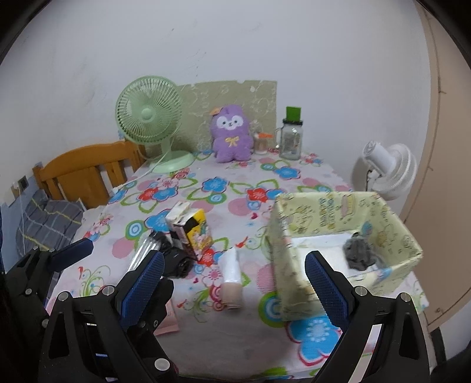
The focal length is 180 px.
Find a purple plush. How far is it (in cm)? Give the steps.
Location: (232, 141)
Opposite edges: (212, 136), (249, 131)
Span in pixels = sqrt((249 - 212)^2 + (136 - 131)^2) = 37 px
Real span ≈ 12.9 cm
Depth = focal length * real span / span in pixels = 180 * 12.9 / 37 = 62.8 cm
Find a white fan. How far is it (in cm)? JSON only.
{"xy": [385, 174], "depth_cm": 59.2}
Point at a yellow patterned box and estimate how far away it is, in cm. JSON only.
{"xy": [298, 214], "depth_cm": 26.9}
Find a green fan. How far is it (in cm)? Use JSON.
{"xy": [149, 104], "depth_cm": 41.1}
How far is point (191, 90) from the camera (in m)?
0.585
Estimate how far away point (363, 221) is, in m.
0.275
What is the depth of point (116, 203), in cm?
44.0
